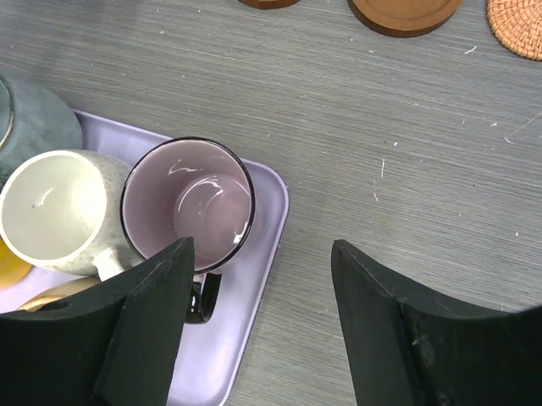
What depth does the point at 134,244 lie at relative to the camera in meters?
0.209

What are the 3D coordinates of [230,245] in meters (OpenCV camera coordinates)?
(-0.031, 0.033, 0.285)

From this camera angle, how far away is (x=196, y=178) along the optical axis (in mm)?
286

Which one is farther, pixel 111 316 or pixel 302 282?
pixel 302 282

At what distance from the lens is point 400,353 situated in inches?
2.86

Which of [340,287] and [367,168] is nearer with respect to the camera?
[340,287]

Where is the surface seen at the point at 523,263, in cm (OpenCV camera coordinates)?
(21.2, 4.7, 27.0)

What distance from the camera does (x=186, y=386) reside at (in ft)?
0.915

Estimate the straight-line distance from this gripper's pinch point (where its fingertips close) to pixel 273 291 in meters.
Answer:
0.147

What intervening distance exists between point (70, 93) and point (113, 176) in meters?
0.162

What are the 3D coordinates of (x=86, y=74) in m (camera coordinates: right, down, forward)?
(-0.179, -0.133, 0.329)

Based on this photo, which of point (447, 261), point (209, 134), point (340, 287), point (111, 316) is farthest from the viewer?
point (209, 134)

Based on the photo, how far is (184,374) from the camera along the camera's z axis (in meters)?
0.281

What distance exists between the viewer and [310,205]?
0.959 feet

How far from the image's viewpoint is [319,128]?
0.986ft

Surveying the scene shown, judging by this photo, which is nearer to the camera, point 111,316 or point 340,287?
point 111,316

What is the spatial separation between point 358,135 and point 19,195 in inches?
10.57

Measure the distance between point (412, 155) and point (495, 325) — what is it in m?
0.272

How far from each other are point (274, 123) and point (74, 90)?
0.204 m

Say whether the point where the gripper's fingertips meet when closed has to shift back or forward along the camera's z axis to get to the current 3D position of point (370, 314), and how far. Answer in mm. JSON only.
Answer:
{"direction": "back", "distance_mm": 56}

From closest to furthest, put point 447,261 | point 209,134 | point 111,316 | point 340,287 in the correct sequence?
point 111,316 → point 340,287 → point 447,261 → point 209,134

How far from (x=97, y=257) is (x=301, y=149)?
7.31 inches

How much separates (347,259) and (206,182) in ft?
0.643

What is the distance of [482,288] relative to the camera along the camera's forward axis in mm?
271

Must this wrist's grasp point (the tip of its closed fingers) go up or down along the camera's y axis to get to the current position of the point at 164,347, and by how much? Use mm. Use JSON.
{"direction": "down", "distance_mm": 28}

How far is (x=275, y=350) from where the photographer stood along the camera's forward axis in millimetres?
279

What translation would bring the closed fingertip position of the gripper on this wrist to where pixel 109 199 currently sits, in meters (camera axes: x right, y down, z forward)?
(-0.101, -0.023, 0.069)
